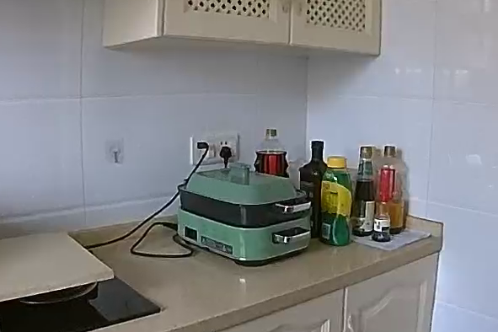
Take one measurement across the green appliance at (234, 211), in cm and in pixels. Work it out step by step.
True size ~ 34.8 cm
Edge pixels: (180, 197), (310, 232)
Apparent size = sqrt((310 - 180)**2 + (232 - 197)**2) = 135 px
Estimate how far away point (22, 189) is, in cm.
119.1
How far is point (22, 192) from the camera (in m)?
1.19
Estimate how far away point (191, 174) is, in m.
1.38
